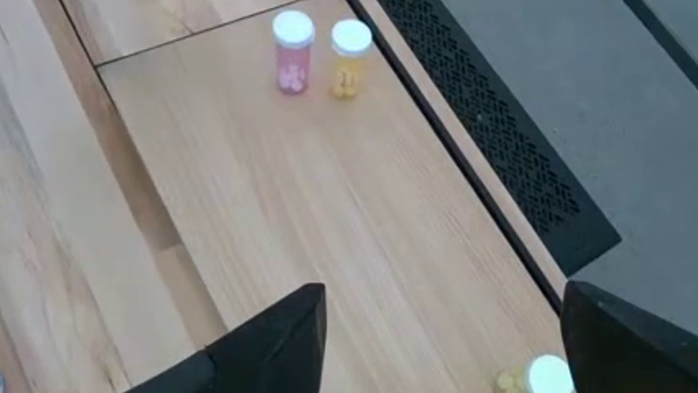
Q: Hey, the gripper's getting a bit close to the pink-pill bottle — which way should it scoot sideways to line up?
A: left
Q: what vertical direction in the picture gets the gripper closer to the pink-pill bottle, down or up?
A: up
